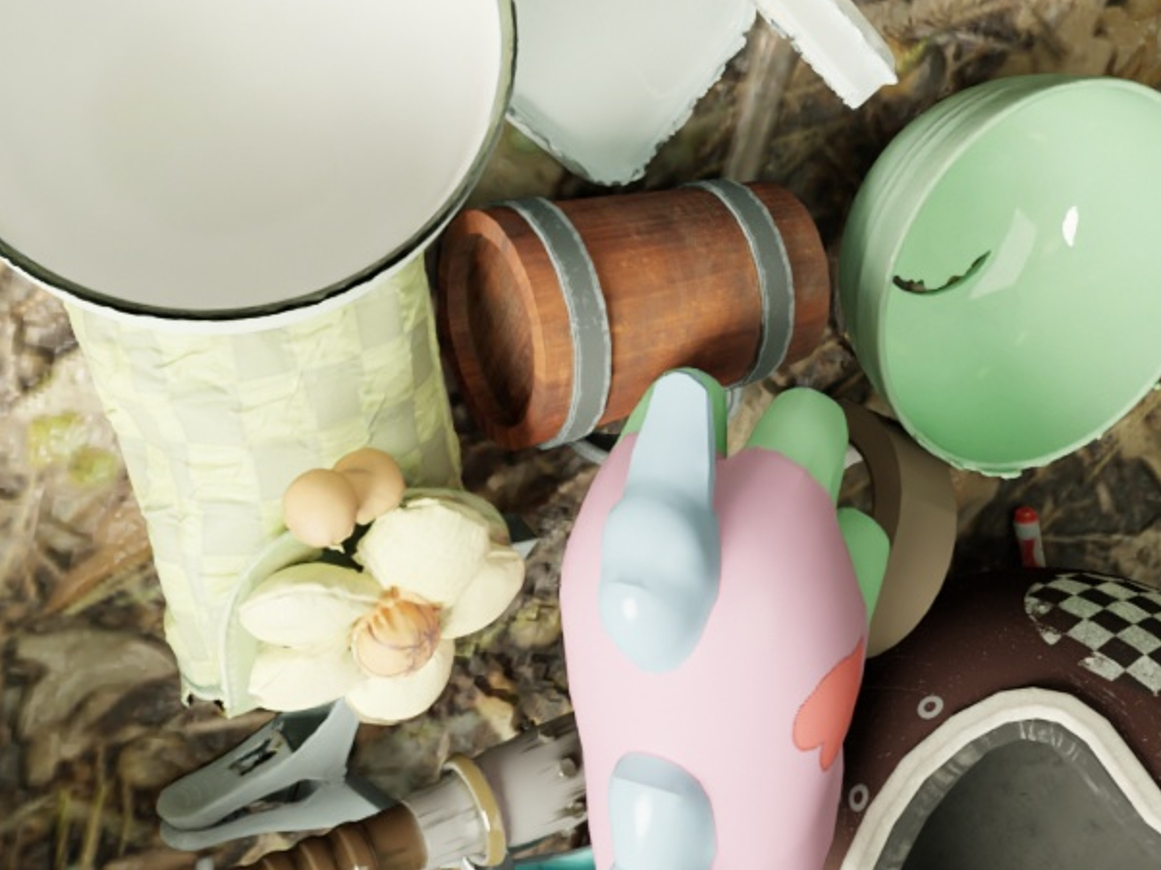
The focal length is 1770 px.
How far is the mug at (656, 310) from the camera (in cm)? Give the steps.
Endpoints: (442, 335), (831, 278)
True size: about 13.4 cm
Apparent size = sqrt((831 - 442)^2 + (335 - 278)^2) = 393 px
Distance = focal length * true size / apparent size = 1770 * 13.4 / 393 = 60.4 cm
